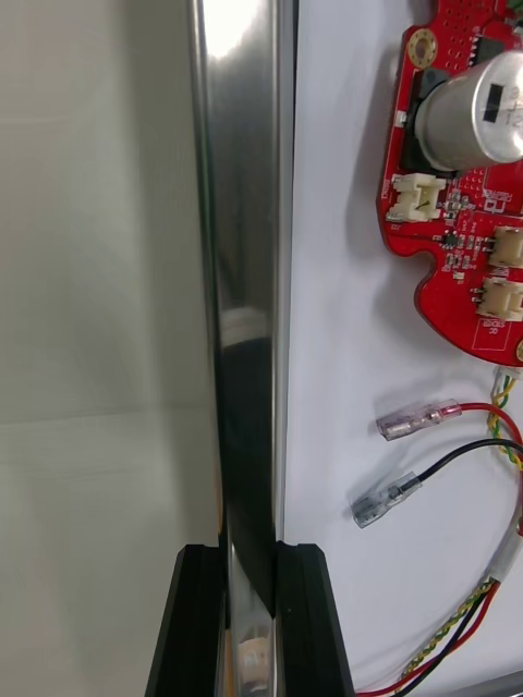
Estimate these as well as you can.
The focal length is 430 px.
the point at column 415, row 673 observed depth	0.225 meters
